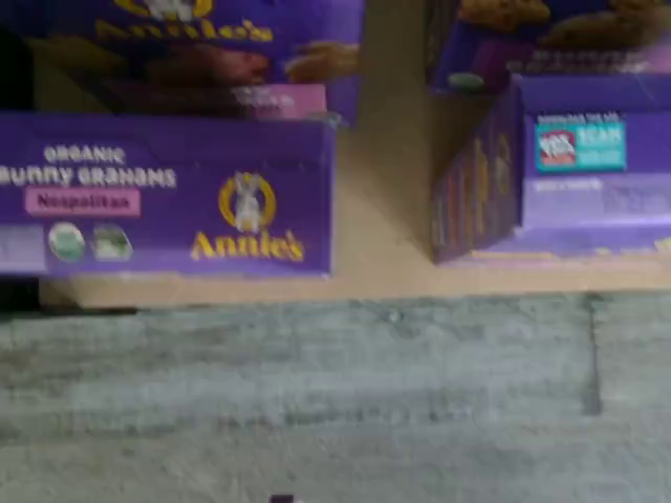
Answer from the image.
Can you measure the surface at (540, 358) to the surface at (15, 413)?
36.9 centimeters.

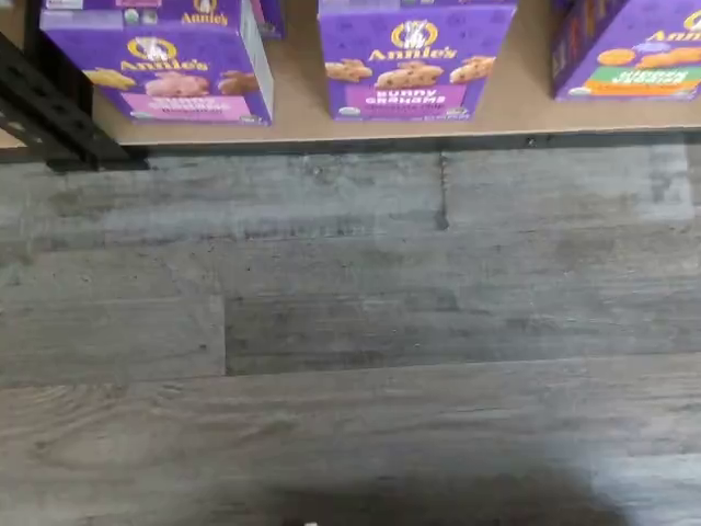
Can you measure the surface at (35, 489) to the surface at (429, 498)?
39.7 centimeters.

